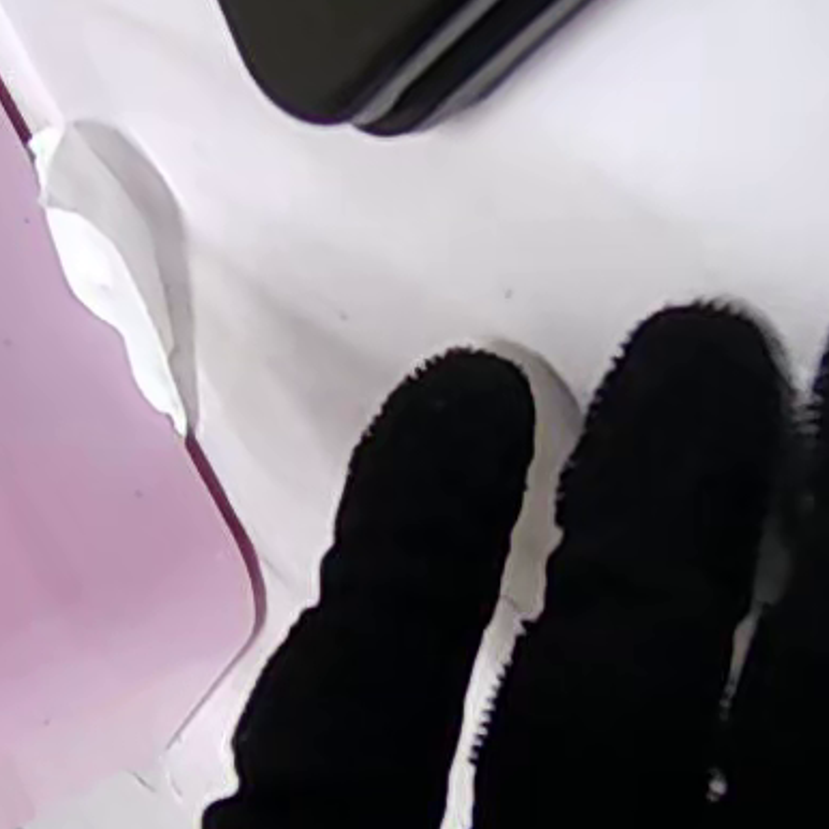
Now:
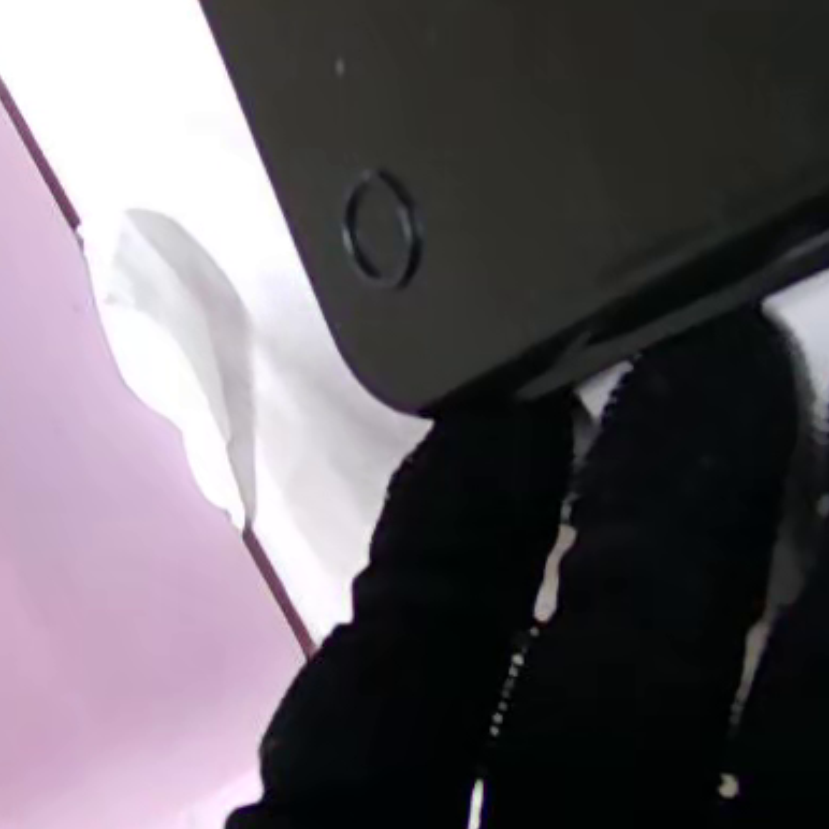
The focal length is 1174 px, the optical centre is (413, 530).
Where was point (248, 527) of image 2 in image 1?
[190, 433]
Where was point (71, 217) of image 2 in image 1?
[22, 130]
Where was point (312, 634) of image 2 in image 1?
[251, 537]
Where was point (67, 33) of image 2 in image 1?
out of view
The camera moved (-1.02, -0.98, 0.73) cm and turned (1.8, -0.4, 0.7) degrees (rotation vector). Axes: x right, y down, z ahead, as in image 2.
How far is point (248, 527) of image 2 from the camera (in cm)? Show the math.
Match in image 1: (190, 433)
Lens distortion: small
Without the rotation = (190, 433) rotated by (-1.8, 0.4, -0.7) degrees = (198, 473)
Disparity in y = 473 - 527 = -54 px
Pixels from centre = 473 - 530 = -57 px
Depth = (focal length * move down - pixels from centre * move ahead) / disparity = (1174 * (-0.98) - (-57) * 0.73) / (-54) = (-1150.52 - (-41.61)) / (-54) = -1108.91 / (-54) = 20.5 cm
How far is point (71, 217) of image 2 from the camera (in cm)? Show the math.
Match in image 1: (22, 130)
Lens distortion: small
Without the rotation = (22, 130) rotated by (-1.8, 0.4, -0.7) degrees = (30, 176)
Disparity in x = 30 - 71 = -41 px
Pixels from centre = 30 - 413 = -383 px
Depth = (focal length * move right - pixels from centre * move ahead) / disparity = (1174 * (-1.02) - (-383) * 0.73) / (-41) = (-1197.48 - (-279.59)) / (-41) = -917.89 / (-41) = 22.4 cm
